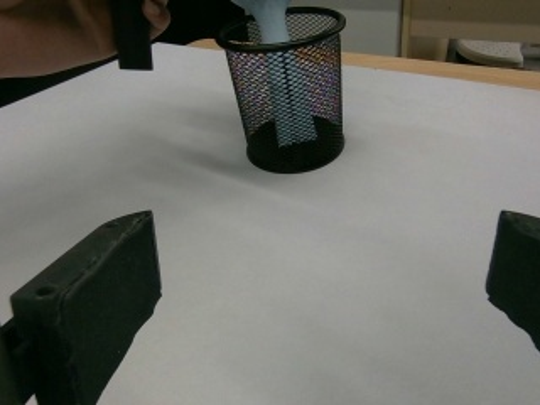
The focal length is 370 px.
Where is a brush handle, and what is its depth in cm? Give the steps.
Pixel: (130, 22)
Endpoints: (113, 37), (149, 33)
Apparent size = sqrt((149 - 113)**2 + (37 - 33)**2) = 36 px
Physical size ~ 2.4 cm
Distance = focal length * physical size / apparent size = 370 * 2.4 / 36 = 24.7 cm
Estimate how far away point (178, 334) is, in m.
0.187
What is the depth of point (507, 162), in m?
0.261
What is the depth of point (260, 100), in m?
0.250
